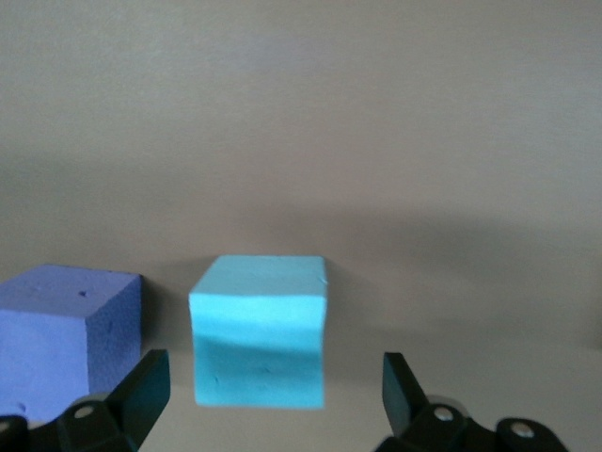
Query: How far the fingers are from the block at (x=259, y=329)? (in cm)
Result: The gap is 1.7 cm.
